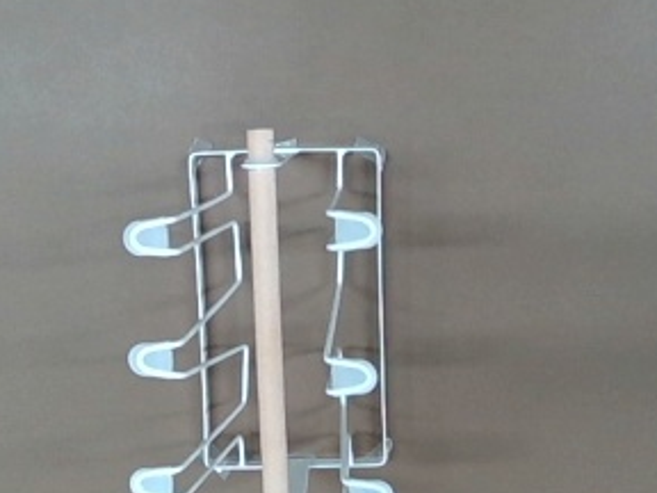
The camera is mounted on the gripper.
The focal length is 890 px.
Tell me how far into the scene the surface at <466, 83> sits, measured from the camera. 60.9 cm.
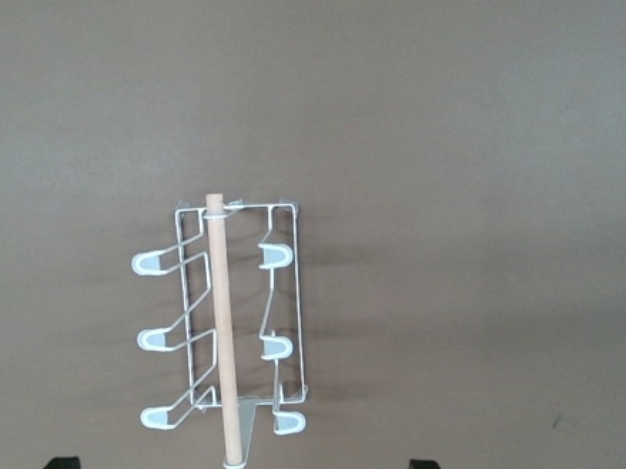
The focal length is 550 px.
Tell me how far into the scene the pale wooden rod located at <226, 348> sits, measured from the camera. 44.7 cm.
